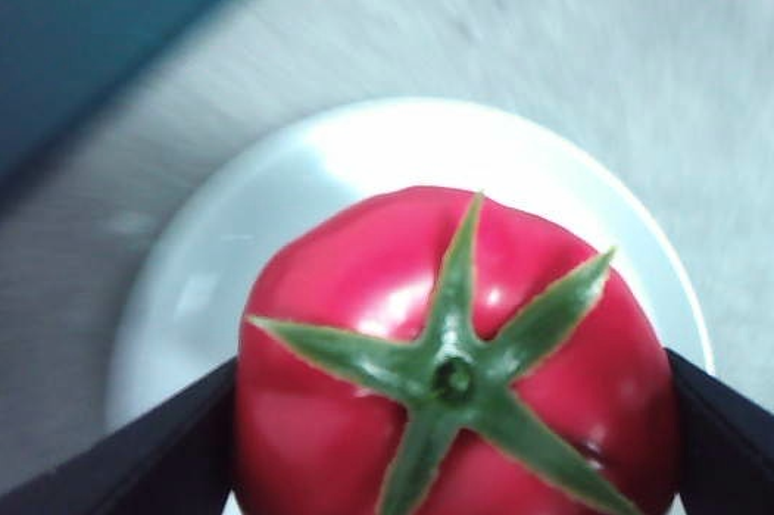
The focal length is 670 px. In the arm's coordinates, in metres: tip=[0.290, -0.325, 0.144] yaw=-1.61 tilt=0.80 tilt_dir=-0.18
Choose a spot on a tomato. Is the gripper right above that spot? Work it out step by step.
Tomato: pixel (452, 389)
Where the gripper would land: (460, 371)
Offset right in the picture ≈ -0.004 m
Offset up in the picture ≈ -0.006 m
Picture right, in the arm's axes = (cos(yaw), sin(yaw)) = (cos(-1.61), sin(-1.61)) = (-0.039, -0.999)
Picture up, in the arm's axes = (-sin(yaw), cos(yaw)) = (0.999, -0.039)
Move = offset right × picture right + offset up × picture up = -0.004 × (-0.039, -0.999) + (-0.006) × (0.999, -0.039) = (-0.006, 0.004) m
New position = tip + move = (0.290, -0.325) + (-0.006, 0.004) = (0.284, -0.321) m
Length of the move = √((-0.006)² + 0.004²) = 0.007 m
Lined up (within 0.02 m)? 0.007 < 0.02, so yes
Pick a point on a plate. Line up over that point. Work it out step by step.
Plate: pixel (211, 240)
Where the gripper would land: (460, 371)
Offset right in the picture ≈ -0.069 m
Offset up in the picture ≈ 0.059 m
Picture right, in the arm's axes = (cos(yaw), sin(yaw)) = (cos(-1.61), sin(-1.61)) = (-0.039, -0.999)
Picture up, in the arm's axes = (-sin(yaw), cos(yaw)) = (0.999, -0.039)
Move = offset right × picture right + offset up × picture up = -0.069 × (-0.039, -0.999) + 0.059 × (0.999, -0.039) = (0.062, 0.067) m
New position = tip + move = (0.290, -0.325) + (0.062, 0.067) = (0.352, -0.258) m
Length of the move = √(0.062² + 0.067²) = 0.091 m
Lined up already (within 0.02 m)? 0.091 ≥ 0.02, so no
